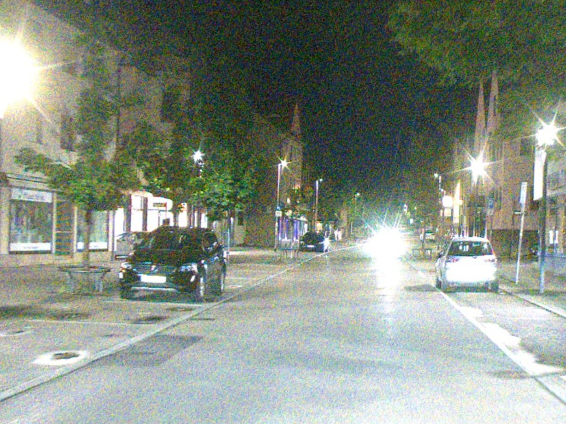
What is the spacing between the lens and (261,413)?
9763 mm

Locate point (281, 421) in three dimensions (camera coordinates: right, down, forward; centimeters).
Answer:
(-1, 176, 926)

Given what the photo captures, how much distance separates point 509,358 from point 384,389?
3.59 meters

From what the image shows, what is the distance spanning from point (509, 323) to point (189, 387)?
9.59 meters

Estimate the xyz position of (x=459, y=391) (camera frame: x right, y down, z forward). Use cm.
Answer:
(188, 183, 1100)

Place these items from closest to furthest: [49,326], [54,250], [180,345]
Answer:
[180,345] < [49,326] < [54,250]

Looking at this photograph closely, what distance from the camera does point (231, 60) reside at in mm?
49136

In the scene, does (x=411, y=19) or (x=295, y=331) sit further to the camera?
(x=295, y=331)

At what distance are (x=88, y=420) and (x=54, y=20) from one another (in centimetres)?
3421

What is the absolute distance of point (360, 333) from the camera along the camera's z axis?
1749 cm

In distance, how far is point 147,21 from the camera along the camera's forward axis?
68761 millimetres

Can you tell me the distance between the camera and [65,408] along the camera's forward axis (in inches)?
397

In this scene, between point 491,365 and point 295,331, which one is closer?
point 491,365

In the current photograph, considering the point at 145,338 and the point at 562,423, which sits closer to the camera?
the point at 562,423

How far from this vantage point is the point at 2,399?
10341 mm

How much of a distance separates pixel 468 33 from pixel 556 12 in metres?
1.22

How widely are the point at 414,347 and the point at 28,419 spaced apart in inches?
288

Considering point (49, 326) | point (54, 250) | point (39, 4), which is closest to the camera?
point (49, 326)

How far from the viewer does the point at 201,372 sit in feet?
41.4

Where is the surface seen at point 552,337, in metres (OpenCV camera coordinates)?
(4.40, 1.96, 16.75)

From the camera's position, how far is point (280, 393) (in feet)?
36.0

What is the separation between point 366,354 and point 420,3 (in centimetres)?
463

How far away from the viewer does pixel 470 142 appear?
7830cm
